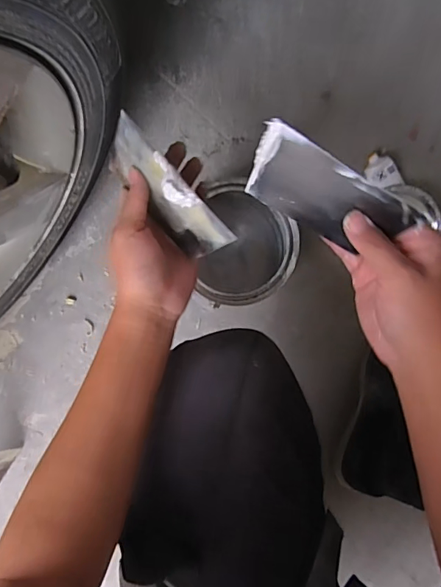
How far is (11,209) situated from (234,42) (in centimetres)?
44.5

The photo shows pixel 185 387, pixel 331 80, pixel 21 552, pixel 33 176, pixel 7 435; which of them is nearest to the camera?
pixel 21 552

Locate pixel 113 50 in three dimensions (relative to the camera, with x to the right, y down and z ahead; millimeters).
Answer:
(-89, -201, 386)

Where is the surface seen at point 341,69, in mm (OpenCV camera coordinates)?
(185, -344, 720)

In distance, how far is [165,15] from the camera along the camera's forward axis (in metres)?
0.676

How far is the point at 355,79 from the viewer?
0.725 metres

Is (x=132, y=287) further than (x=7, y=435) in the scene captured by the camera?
No

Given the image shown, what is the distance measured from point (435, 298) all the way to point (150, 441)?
0.904 feet

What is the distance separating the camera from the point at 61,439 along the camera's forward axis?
0.353m

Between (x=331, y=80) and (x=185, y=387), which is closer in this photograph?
(x=185, y=387)

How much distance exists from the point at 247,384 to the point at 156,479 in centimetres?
11.7

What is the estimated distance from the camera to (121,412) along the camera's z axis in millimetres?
363

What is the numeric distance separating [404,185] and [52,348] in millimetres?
584

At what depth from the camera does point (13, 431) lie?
655mm

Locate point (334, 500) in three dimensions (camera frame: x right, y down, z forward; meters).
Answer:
(0.178, 0.326, 0.695)

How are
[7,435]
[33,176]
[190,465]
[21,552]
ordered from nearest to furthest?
1. [21,552]
2. [190,465]
3. [33,176]
4. [7,435]

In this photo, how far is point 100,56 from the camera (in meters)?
0.375

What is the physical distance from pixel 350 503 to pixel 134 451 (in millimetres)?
476

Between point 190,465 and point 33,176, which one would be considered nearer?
point 190,465

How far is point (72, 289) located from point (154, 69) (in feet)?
1.131

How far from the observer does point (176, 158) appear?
1.383 ft

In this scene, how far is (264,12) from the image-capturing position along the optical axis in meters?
0.705

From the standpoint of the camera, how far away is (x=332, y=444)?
28.15 inches
